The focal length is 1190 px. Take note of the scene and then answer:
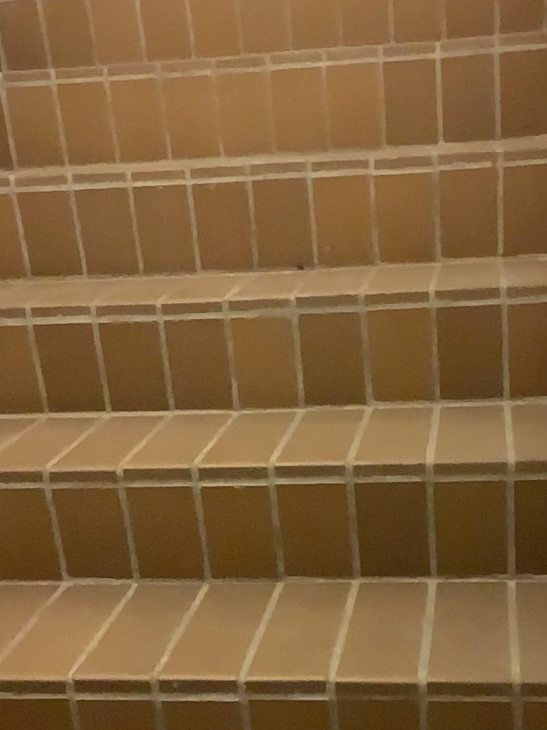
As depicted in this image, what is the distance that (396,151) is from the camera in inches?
84.3

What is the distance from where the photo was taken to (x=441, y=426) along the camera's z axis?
1703mm

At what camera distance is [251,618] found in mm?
1543

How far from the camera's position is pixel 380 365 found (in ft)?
6.03

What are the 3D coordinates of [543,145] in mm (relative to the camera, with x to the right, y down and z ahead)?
(476, -384, 2137)

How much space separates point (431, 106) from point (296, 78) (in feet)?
0.92

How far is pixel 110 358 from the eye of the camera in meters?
1.91

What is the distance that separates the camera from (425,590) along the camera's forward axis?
5.20 ft

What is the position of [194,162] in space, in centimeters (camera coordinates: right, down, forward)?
(-14, -35, 216)

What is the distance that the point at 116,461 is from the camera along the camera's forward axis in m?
1.69

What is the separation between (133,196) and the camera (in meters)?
2.16

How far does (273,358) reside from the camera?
6.15 feet

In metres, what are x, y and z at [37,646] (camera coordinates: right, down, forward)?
(-0.30, 0.36, 1.51)
